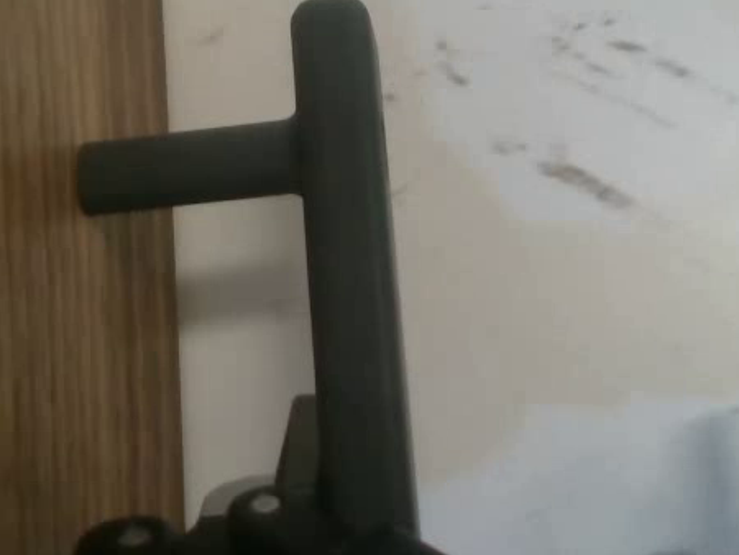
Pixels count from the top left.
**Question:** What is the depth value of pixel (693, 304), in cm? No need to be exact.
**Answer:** Approx. 23 centimeters.

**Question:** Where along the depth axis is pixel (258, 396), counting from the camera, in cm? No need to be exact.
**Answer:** Approx. 24 centimeters.

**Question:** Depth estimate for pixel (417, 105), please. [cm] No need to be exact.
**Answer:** Approx. 25 centimeters.

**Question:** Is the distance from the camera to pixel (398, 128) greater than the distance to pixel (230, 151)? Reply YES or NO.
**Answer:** YES.

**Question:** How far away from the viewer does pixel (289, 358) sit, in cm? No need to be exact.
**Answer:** Approx. 24 centimeters.

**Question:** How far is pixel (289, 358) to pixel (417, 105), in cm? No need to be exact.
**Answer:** Approx. 7 centimeters.

